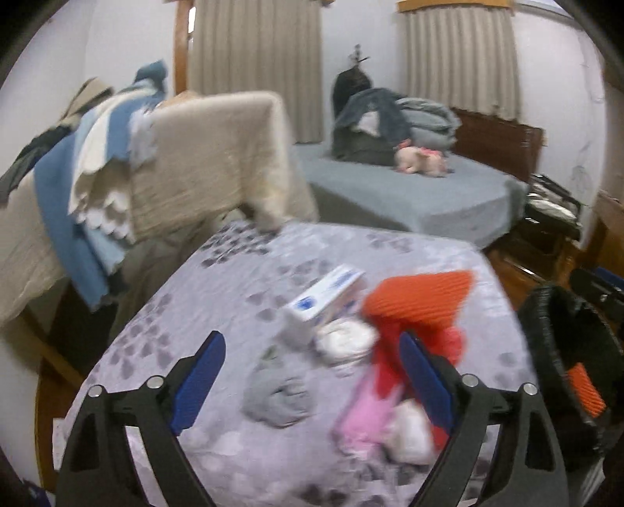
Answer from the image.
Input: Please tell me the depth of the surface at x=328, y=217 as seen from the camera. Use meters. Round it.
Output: 1.01
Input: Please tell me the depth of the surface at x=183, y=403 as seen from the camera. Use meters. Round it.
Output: 0.06
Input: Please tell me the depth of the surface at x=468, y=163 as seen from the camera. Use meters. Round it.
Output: 1.62
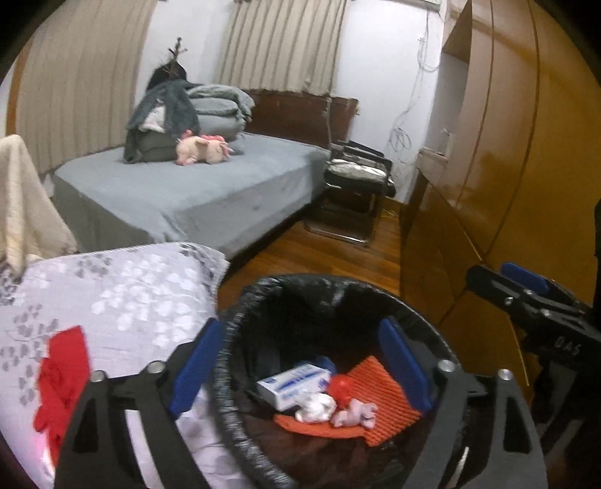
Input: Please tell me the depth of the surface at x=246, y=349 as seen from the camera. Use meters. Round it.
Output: 0.26
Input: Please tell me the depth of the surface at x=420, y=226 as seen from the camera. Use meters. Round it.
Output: 1.23
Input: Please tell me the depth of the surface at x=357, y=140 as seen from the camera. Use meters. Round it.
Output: 2.07
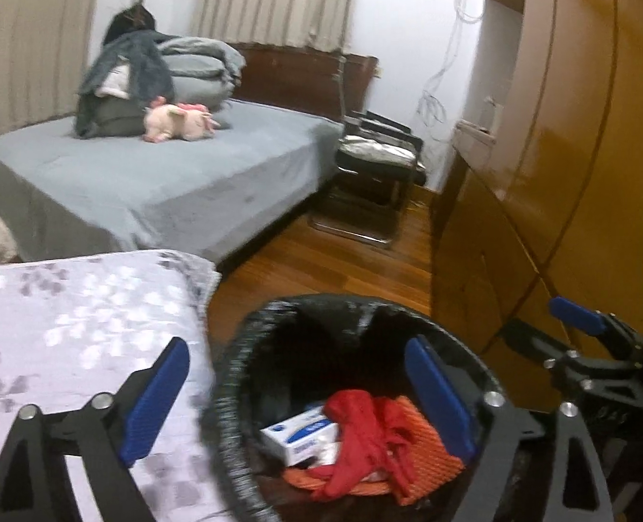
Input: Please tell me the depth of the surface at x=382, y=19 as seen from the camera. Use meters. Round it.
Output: 1.70
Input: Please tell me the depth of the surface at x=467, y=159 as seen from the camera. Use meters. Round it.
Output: 1.43
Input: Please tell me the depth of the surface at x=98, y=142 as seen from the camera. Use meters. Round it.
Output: 0.93
